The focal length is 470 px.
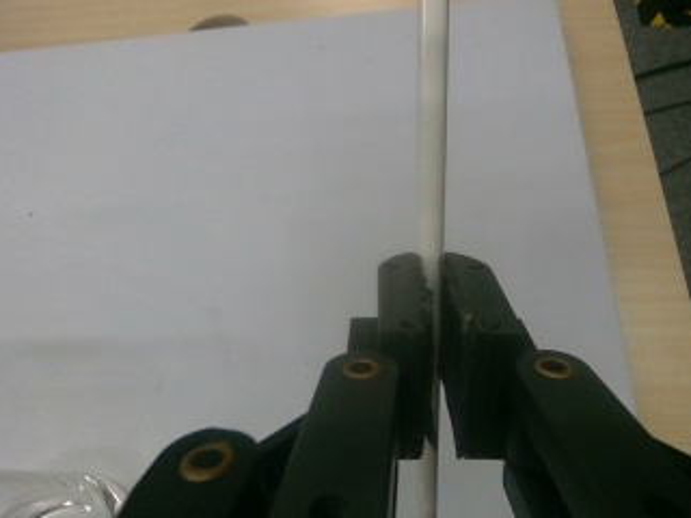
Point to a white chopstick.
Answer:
(430, 130)

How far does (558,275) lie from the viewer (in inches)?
7.61

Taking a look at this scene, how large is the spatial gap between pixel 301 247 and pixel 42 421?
0.444ft

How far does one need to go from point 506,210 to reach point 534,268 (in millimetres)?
30

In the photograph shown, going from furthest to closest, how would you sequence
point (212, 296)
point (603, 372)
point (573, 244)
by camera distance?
1. point (212, 296)
2. point (573, 244)
3. point (603, 372)

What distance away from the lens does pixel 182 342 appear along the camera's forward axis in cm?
21.6

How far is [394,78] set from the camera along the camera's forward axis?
250mm

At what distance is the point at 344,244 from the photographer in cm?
21.9

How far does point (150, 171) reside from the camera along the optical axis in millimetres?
258

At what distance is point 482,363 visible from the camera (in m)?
0.07

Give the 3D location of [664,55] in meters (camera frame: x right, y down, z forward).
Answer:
(0.715, -0.460, 0.989)

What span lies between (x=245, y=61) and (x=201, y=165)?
7.1 centimetres

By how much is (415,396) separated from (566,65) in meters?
0.22

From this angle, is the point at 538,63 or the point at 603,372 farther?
the point at 538,63

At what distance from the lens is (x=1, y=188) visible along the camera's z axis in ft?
0.90

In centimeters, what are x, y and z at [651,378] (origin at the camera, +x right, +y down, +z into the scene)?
(12.9, 5.1, 18.7)

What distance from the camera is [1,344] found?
0.23m

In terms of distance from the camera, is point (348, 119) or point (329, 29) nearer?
point (348, 119)
